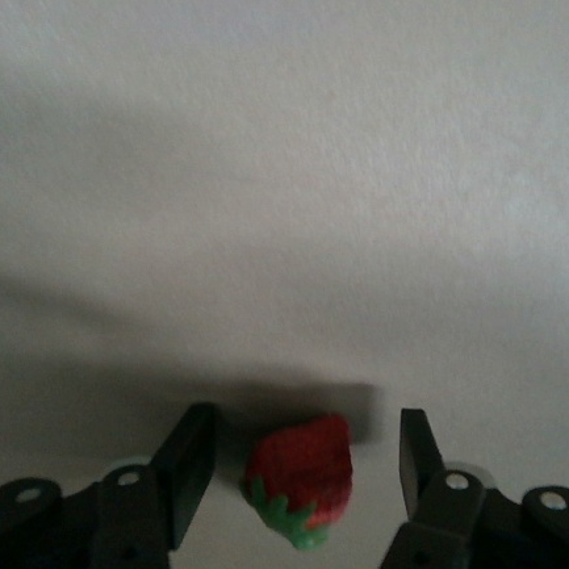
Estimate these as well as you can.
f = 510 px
the strawberry grip opening (centimeters) = 3.0
the strawberry range from camera (centimeters) = 13.9
